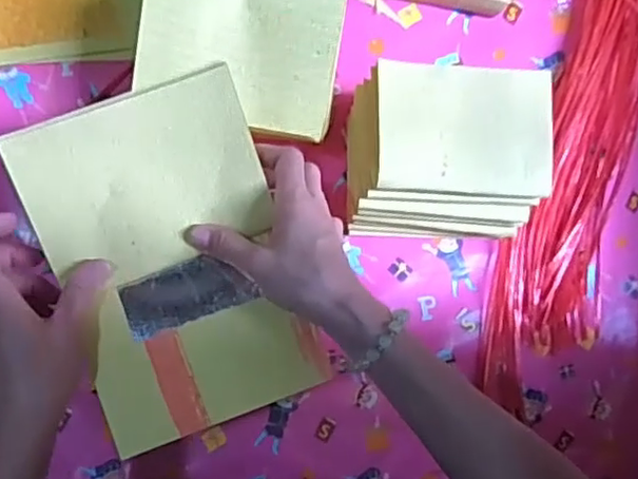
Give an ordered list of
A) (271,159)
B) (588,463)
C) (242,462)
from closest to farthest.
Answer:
(271,159), (242,462), (588,463)

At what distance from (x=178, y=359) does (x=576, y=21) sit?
0.54 metres

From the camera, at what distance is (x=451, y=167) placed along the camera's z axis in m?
0.59

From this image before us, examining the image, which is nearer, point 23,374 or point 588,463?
point 23,374

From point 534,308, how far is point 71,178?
46.4 centimetres

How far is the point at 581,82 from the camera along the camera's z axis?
0.70 m

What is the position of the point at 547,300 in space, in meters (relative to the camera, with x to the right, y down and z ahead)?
(0.228, 0.065, 0.678)

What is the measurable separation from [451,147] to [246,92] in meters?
0.18

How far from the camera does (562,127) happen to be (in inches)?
27.39

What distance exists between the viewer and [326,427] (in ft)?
2.04

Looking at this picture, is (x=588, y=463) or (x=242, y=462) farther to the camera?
(x=588, y=463)

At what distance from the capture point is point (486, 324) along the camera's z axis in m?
0.67

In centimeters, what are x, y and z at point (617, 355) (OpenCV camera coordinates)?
(30.6, 12.2, 69.1)

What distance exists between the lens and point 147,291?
1.458 ft

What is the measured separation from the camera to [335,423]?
0.62 metres

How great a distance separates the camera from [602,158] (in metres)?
0.71

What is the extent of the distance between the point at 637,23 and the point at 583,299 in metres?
0.28

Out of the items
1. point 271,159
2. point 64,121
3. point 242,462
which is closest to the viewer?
point 64,121

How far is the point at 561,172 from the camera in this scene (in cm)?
69.1

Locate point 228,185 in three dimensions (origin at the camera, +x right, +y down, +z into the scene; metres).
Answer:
(-0.063, -0.035, 0.458)

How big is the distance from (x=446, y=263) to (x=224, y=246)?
0.30 meters

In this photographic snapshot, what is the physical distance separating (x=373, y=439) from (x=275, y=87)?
0.34 meters

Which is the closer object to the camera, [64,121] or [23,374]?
[23,374]
